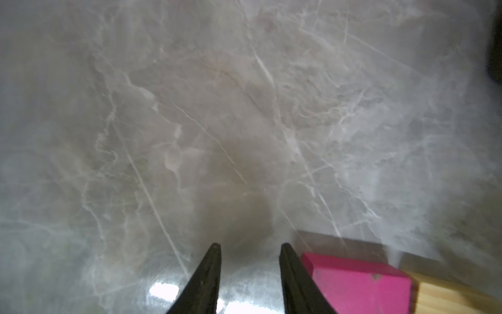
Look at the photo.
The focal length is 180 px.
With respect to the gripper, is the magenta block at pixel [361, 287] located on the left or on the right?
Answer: right
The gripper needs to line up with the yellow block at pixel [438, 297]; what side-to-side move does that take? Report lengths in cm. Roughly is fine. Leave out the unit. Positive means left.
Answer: -11
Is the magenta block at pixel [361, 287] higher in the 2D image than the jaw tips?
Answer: no
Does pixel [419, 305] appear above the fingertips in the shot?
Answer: no
